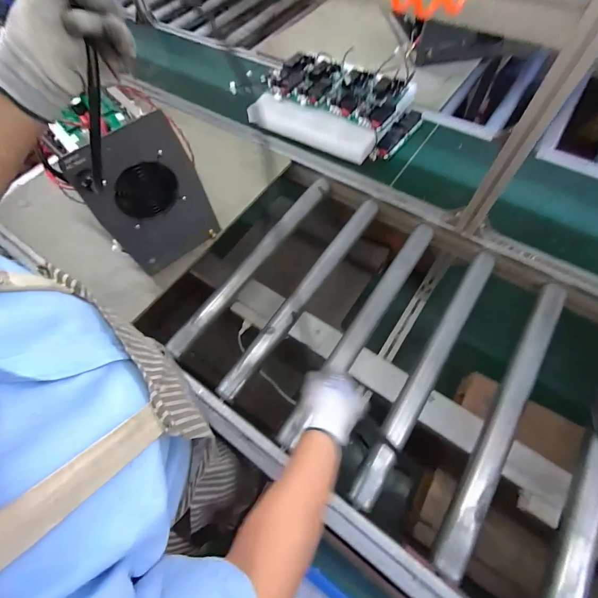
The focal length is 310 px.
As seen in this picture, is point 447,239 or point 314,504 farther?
point 447,239

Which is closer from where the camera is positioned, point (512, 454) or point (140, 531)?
point (140, 531)

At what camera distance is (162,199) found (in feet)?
1.93

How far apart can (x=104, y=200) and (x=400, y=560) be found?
74.8 cm

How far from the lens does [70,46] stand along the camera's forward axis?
0.954 ft

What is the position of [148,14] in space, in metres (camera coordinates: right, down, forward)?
(-0.690, -1.305, 1.410)

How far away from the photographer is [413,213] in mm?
765

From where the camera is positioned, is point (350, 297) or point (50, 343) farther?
point (350, 297)

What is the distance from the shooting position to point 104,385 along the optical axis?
0.24m

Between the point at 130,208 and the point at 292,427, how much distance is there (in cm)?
50.4

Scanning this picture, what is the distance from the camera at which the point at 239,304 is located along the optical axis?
93.9cm

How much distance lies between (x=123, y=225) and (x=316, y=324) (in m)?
0.54

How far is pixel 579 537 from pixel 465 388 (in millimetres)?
830

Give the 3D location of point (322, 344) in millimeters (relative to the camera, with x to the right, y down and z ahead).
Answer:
(68, 132, 884)

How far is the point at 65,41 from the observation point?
0.942 ft

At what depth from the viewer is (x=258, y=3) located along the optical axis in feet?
4.87

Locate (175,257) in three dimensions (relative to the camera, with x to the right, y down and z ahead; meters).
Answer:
(-0.288, -0.096, 0.719)

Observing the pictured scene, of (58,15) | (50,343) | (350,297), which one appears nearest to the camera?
(50,343)

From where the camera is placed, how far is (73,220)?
2.577 feet

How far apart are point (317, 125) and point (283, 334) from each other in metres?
0.58

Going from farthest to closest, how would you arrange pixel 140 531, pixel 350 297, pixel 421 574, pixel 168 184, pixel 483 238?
pixel 350 297, pixel 483 238, pixel 168 184, pixel 421 574, pixel 140 531

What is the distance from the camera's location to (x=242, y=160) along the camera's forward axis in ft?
3.01

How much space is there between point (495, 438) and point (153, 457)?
1.905ft
